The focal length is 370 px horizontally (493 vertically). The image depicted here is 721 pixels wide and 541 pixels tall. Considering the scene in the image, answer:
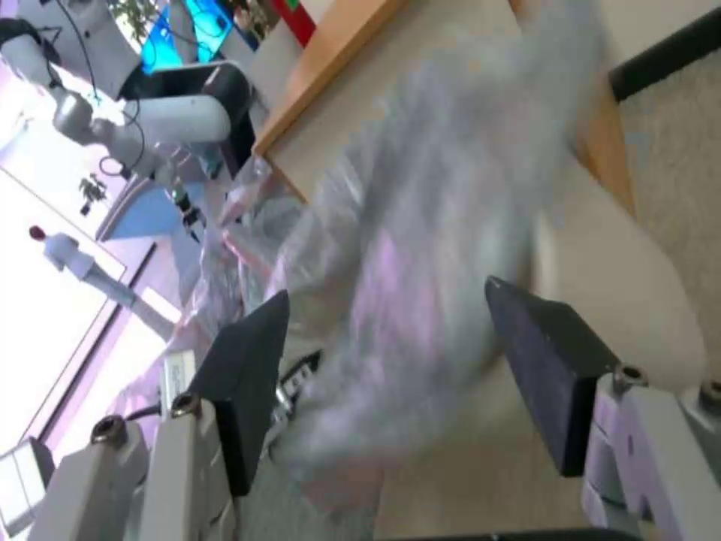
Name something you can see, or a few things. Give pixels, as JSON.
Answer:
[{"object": "garbage bag", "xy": [420, 262]}, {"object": "cream trash can", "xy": [624, 293]}]

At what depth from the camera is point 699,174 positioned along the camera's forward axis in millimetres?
516

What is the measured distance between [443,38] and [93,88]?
62.82 inches

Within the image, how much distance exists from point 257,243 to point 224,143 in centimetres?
84.3

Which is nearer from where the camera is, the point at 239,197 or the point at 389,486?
the point at 389,486

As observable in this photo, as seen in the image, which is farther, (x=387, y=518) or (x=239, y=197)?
(x=239, y=197)

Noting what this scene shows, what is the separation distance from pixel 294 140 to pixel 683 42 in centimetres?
67.8

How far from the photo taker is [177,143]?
1534 millimetres

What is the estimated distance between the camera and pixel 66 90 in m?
1.268

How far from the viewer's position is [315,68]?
0.483 meters

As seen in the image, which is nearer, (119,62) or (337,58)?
(337,58)

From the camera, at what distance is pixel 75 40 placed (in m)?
1.368

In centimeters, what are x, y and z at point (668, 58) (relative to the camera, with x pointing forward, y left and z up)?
(62.8, -53.7, 28.3)

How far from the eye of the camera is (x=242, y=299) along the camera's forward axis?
1.063m

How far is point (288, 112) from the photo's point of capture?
1.636 feet

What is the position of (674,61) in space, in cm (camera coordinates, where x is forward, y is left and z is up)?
(62.4, -54.3, 27.6)

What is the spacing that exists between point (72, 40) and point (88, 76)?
9.8 centimetres

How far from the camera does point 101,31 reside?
1421 mm
